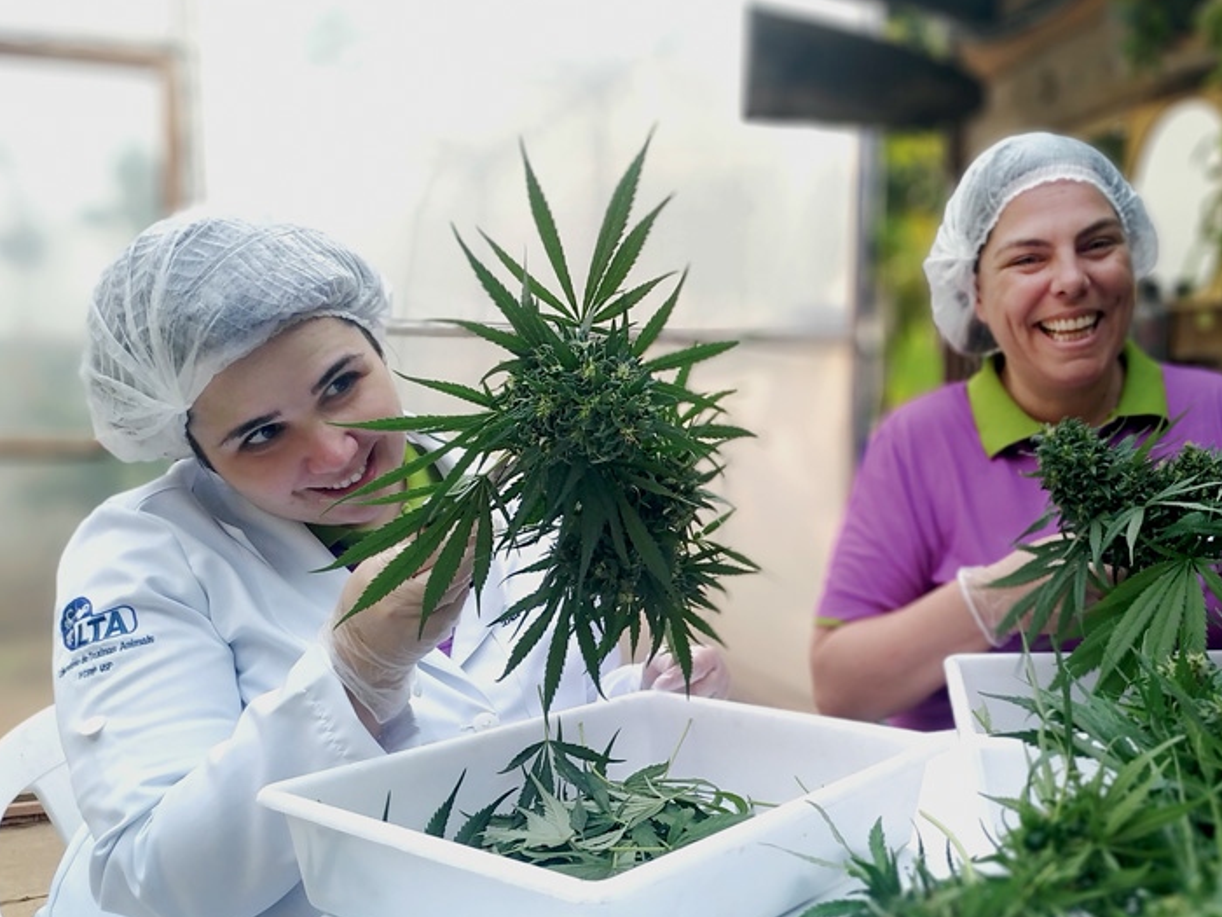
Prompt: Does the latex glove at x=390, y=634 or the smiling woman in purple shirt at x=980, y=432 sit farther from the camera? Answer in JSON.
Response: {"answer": "smiling woman in purple shirt"}

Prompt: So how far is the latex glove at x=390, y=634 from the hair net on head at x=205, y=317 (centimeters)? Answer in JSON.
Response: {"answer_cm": 29.2}

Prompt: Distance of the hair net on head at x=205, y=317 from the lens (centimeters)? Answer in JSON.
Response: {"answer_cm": 104.4}

